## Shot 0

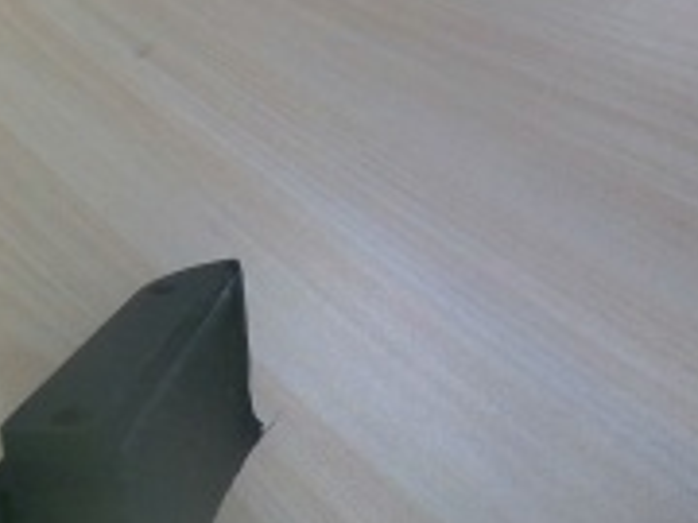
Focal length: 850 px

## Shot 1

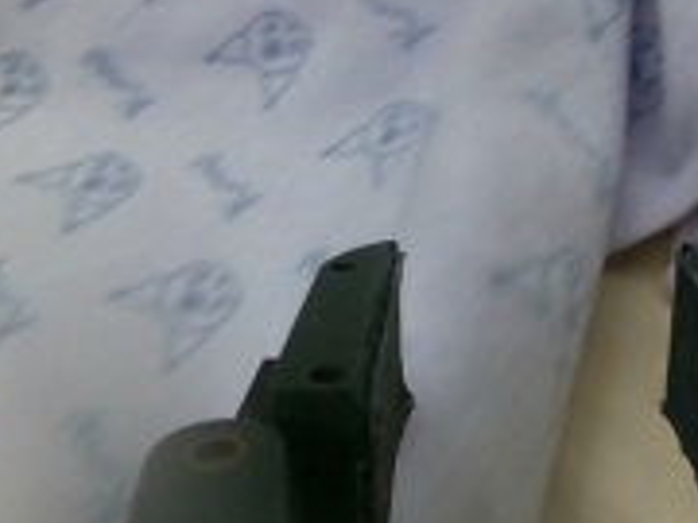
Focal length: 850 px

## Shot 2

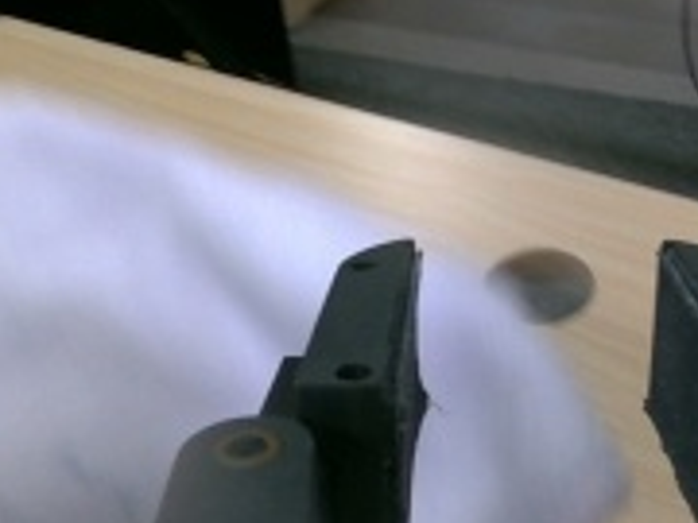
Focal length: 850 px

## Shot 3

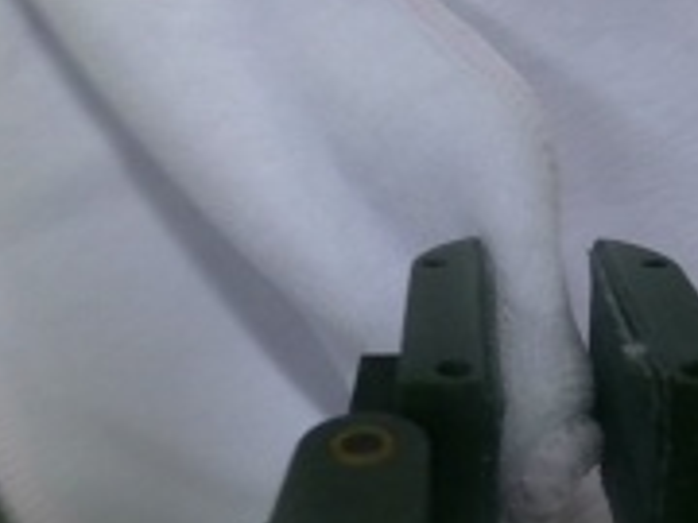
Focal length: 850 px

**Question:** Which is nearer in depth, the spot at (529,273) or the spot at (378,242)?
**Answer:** The spot at (529,273).

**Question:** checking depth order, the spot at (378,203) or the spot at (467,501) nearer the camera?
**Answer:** The spot at (467,501).

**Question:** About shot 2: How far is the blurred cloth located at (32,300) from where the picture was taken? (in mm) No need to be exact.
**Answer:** 210 millimeters.

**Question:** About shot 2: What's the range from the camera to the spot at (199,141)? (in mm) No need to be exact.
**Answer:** 526 millimeters.

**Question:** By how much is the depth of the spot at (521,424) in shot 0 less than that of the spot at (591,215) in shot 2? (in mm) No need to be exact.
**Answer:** 257 millimeters.

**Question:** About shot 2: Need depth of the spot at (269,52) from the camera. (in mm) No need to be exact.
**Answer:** 1568 millimeters.

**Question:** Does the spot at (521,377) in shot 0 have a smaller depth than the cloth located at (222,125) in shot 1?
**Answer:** Yes.

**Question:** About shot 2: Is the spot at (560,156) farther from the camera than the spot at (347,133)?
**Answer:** Yes.

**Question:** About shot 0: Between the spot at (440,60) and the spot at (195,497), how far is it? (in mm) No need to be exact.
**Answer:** 153 millimeters.

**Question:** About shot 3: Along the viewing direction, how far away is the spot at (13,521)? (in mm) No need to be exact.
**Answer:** 176 millimeters.

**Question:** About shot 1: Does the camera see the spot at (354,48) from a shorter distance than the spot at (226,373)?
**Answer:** No.

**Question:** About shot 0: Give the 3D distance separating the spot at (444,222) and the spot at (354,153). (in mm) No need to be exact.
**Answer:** 33 millimeters.

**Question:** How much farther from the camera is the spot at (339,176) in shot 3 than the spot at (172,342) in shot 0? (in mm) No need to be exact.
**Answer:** 76 millimeters.

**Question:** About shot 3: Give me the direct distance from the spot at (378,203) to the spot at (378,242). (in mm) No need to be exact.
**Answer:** 8 millimeters.

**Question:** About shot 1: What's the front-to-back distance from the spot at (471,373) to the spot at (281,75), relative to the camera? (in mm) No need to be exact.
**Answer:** 90 millimeters.

